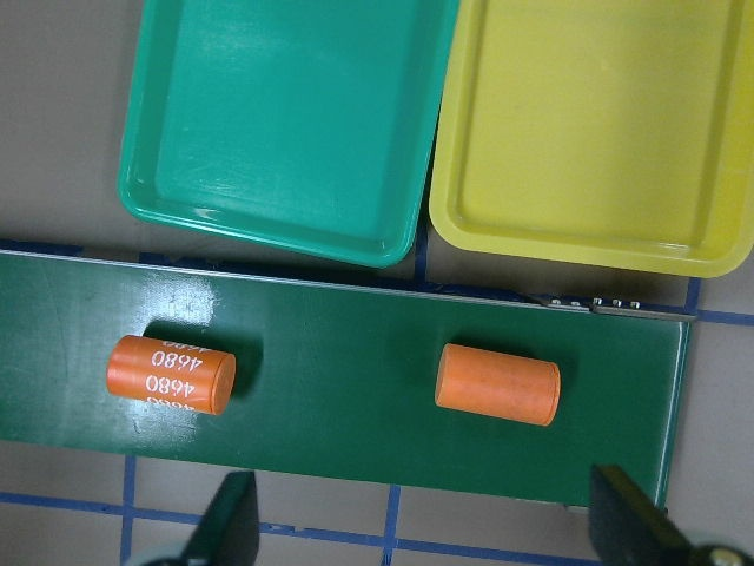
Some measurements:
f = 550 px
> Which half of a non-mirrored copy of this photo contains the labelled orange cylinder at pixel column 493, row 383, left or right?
right
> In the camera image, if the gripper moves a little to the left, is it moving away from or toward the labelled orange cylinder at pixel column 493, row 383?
away from
